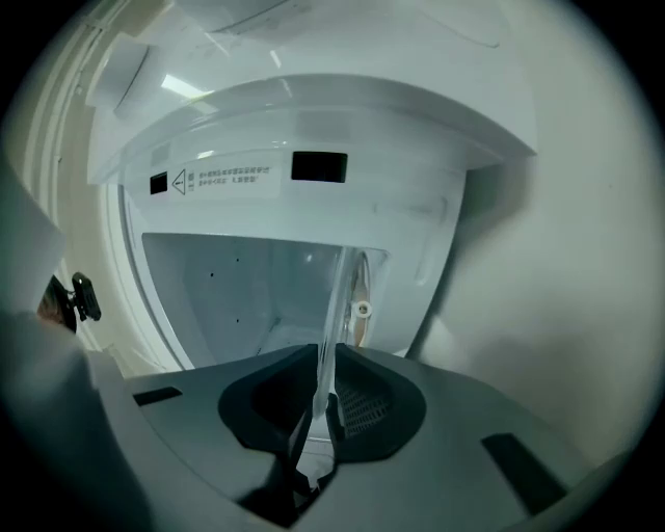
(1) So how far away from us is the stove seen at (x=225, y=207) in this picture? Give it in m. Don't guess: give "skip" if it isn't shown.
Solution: skip
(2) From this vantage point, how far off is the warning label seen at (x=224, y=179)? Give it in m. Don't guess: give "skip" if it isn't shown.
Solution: The depth is 0.060 m.
